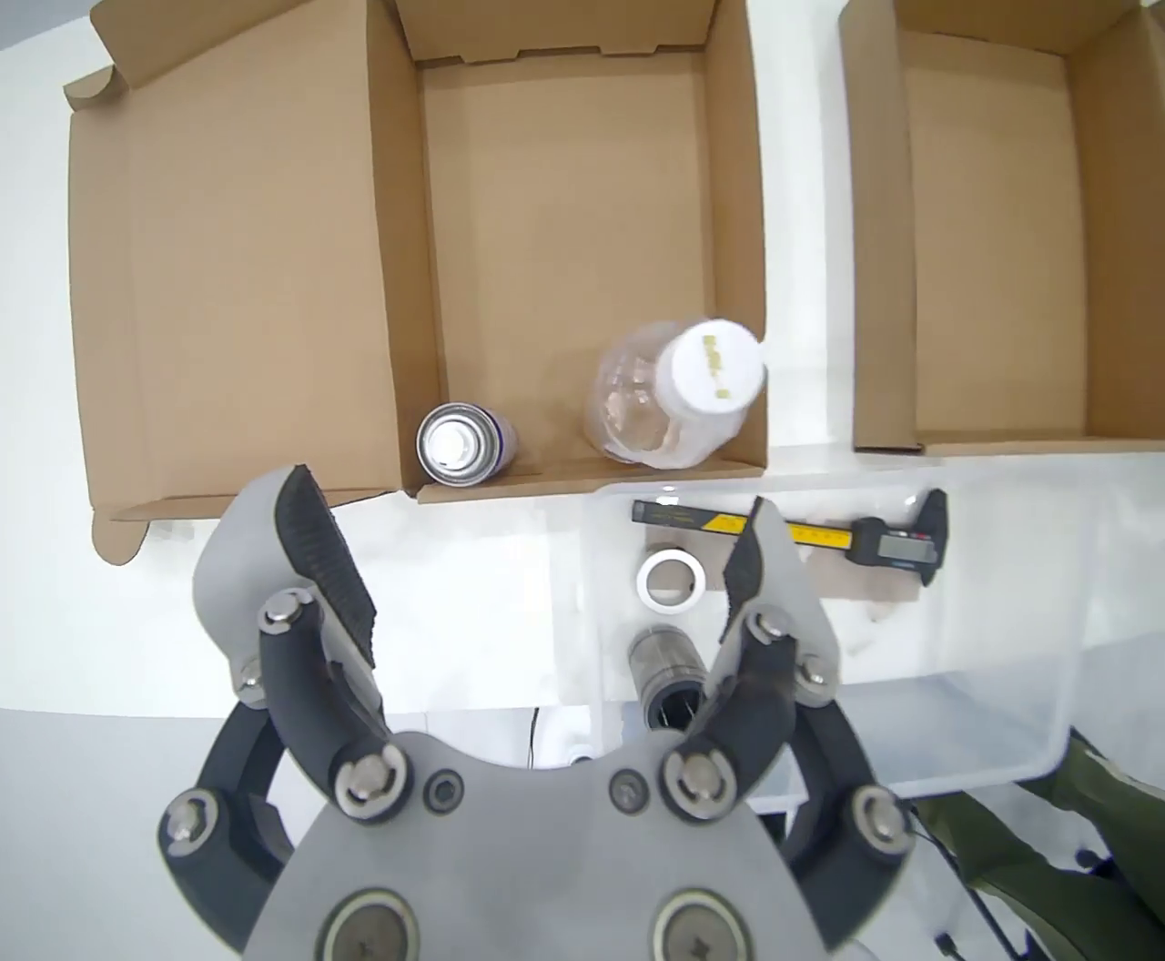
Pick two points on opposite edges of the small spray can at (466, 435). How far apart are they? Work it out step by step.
Real size ~ 4.3 cm
Endpoints: (466, 403), (466, 487)
Apparent size = 487 - 403 = 84 px
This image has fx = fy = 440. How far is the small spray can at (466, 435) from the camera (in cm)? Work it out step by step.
Distance = focal length * real size / apparent size = 440 * 4.3 / 84 = 22.5 cm
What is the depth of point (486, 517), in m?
0.329
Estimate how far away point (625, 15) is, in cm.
25.9
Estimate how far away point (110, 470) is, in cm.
30.7
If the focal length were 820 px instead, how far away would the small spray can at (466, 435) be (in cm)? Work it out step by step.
Distance = focal length * real size / apparent size = 820 * 4.3 / 84 = 42.0 cm
